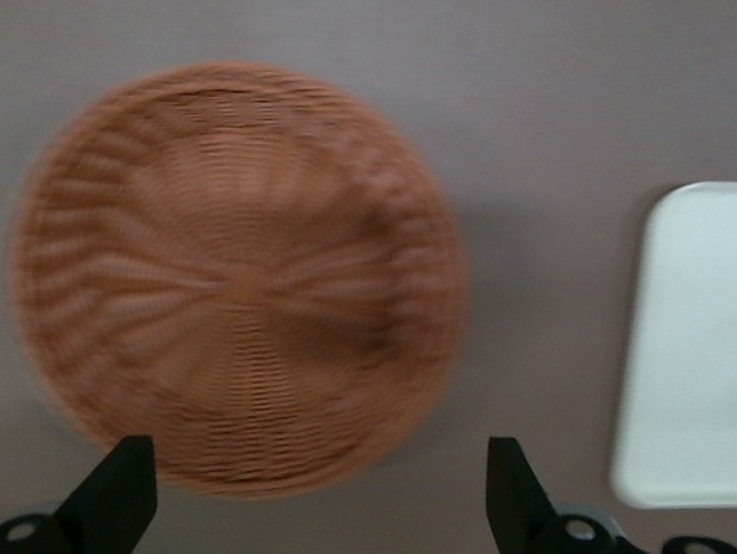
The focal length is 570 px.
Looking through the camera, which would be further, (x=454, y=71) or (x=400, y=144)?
(x=454, y=71)

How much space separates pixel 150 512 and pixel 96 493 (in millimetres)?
33

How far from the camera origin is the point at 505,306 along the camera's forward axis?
1.421 feet

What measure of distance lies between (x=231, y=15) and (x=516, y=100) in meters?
0.203

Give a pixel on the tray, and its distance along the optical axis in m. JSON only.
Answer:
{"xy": [731, 343], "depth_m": 0.444}

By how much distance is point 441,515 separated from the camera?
477 mm

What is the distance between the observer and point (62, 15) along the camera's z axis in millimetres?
372

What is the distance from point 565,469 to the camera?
47.0 centimetres

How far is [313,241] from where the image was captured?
40.3cm

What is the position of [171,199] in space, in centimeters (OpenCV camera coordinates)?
(-13.7, -5.4, 39.4)

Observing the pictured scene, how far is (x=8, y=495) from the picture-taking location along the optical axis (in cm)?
45.8

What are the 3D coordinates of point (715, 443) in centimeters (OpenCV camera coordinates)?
(28.4, 13.5, 46.6)

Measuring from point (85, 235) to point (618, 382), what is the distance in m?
0.413

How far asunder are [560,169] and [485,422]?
204 mm

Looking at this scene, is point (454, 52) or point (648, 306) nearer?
point (454, 52)

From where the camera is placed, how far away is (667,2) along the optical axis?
15.07 inches

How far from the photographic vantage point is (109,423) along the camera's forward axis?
1.322 feet
